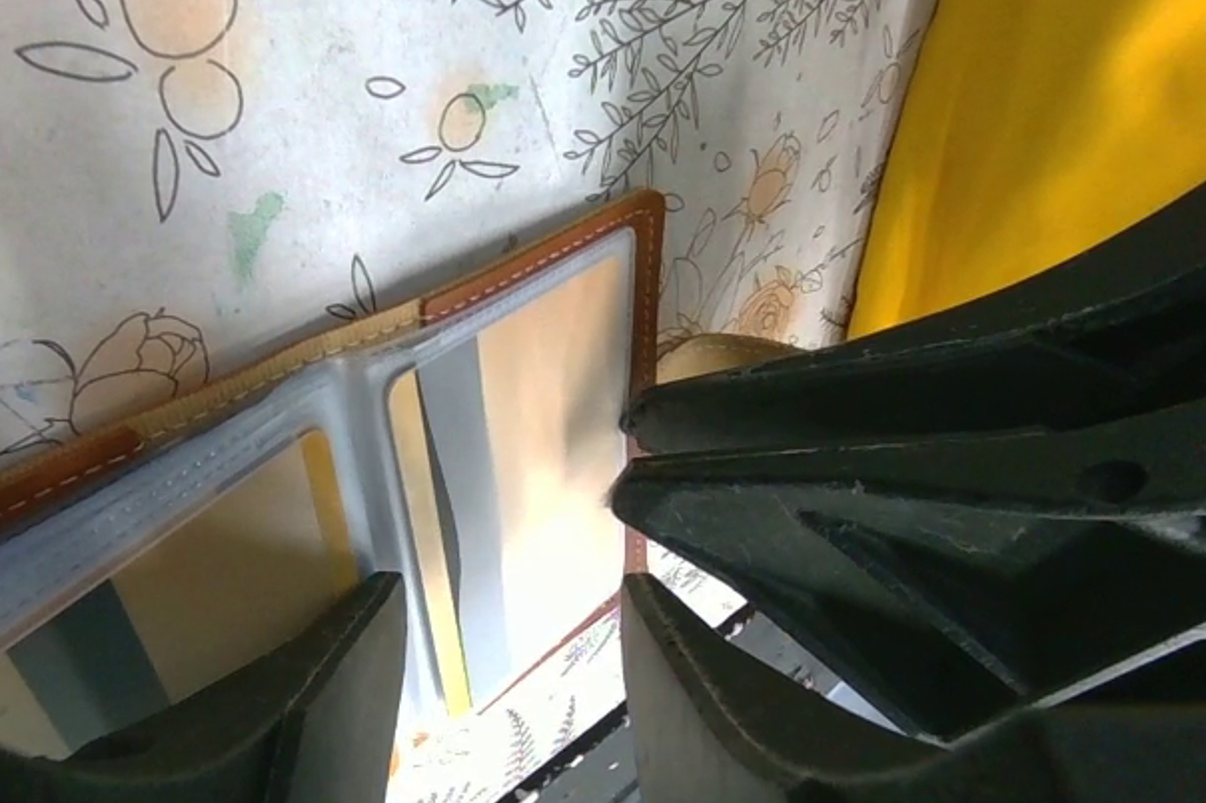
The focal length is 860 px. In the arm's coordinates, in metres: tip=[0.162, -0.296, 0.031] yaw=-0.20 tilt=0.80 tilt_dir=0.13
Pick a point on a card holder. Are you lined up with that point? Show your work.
Card holder: pixel (408, 450)
Going straight down, the gripper lands at: (458, 537)
Offset right in the picture ≈ -0.010 m
Offset up in the picture ≈ 0.024 m
Picture right, in the arm's axes = (cos(yaw), sin(yaw)) = (cos(-0.20), sin(-0.20)) = (0.980, -0.199)
Picture up, in the arm's axes = (-sin(yaw), cos(yaw)) = (0.199, 0.980)
Move = offset right × picture right + offset up × picture up = -0.010 × (0.980, -0.199) + 0.024 × (0.199, 0.980) = (-0.005, 0.026) m
Goal = tip + move = (0.162, -0.296) + (-0.005, 0.026) = (0.157, -0.270) m
Distance to move = √((-0.005)² + 0.026²) = 0.026 m
Lined up (within 0.02 m)? 0.026 ≥ 0.02, so no
